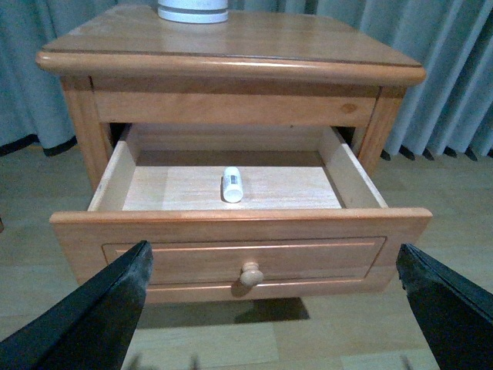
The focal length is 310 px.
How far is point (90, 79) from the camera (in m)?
0.370
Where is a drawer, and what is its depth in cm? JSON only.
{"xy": [312, 220], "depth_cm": 29.6}
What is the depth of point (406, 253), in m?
0.098
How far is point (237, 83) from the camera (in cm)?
38.7
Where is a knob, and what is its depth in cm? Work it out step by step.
Pixel: (252, 277)
Edge pixels: (245, 263), (255, 285)
Size in the image = √((255 - 245)² + (285 - 263)²) = 24 px
Physical size ≈ 2.4 cm
Depth = focal length × physical size / size in the image = 310 × 2.4 / 24 = 31.0 cm
